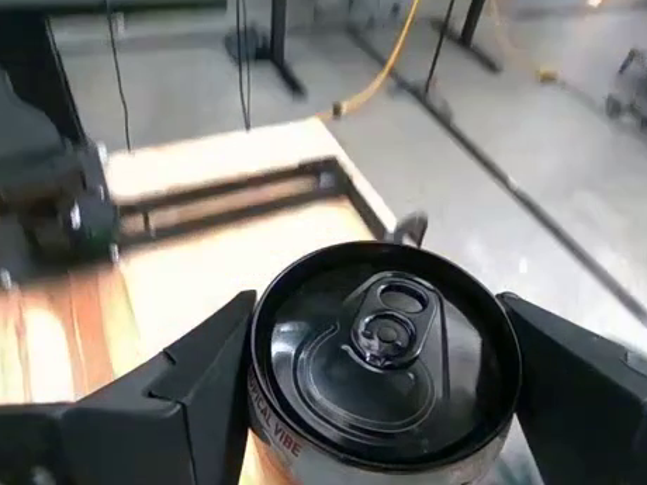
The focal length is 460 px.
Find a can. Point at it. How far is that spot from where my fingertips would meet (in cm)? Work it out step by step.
Where the fingertips would meet: pixel (390, 310), depth ≈ 10.9 cm
Can: pixel (386, 369), depth ≈ 8.8 cm
Forward = object depth − fingertip depth = 8.8 − 10.9 = -2.1 cm
Right of the fingertips ≈ -0.3 cm
Down from the fingertips ≈ 0.8 cm
Total distance = √(forward² + right² + down²) = √((-2.1)² + (-0.3)² + 0.8²) = 2.3 cm
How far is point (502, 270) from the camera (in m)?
1.800
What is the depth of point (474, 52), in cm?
315.6
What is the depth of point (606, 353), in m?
0.074
